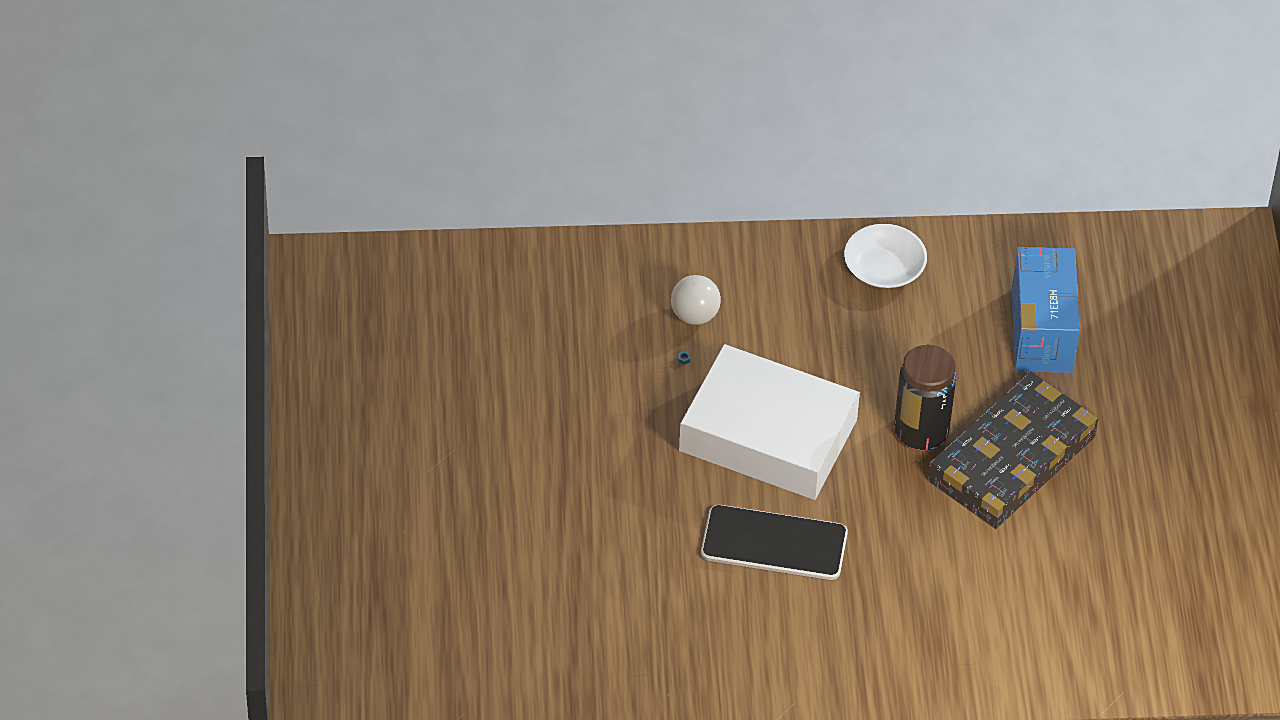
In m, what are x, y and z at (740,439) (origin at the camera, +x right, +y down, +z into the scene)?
(0.111, 0.088, 4.894)

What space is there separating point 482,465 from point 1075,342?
68.4cm

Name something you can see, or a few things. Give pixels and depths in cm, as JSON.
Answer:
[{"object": "bowl", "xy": [885, 255], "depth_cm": 512.7}, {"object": "box", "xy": [769, 421], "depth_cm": 491.1}]

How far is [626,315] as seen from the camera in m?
5.068

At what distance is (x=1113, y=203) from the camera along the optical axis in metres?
6.331

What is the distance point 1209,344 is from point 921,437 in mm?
377

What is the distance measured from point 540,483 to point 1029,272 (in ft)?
2.004

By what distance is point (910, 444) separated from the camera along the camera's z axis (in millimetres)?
4946

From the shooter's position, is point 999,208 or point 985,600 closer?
point 985,600

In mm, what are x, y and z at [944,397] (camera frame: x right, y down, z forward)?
(337, 41, 4883)

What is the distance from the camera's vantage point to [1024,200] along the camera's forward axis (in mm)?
6331

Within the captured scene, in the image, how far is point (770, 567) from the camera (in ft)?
15.887

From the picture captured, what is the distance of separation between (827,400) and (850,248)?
0.257 meters

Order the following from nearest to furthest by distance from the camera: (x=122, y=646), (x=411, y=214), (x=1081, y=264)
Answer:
(x=1081, y=264)
(x=122, y=646)
(x=411, y=214)

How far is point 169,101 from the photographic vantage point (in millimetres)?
6412

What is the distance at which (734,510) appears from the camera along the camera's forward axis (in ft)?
16.037

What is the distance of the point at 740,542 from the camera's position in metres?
4.861

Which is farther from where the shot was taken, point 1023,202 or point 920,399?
point 1023,202
